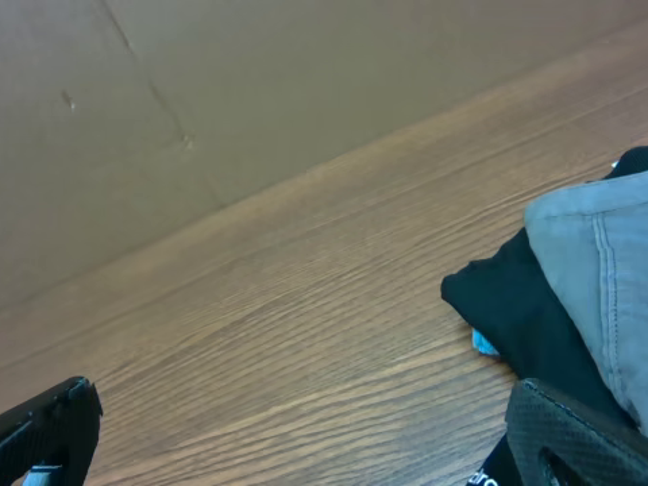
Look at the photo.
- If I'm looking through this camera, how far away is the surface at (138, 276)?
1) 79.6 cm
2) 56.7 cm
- 2
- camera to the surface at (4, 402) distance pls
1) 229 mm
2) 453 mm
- 2
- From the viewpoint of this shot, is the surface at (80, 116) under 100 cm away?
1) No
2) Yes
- 2
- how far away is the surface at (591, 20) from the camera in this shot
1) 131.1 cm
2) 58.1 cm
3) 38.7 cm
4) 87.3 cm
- 2
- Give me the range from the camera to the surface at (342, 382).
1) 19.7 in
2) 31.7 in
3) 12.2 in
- 3
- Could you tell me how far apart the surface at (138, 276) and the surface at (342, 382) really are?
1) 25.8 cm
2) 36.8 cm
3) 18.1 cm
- 2
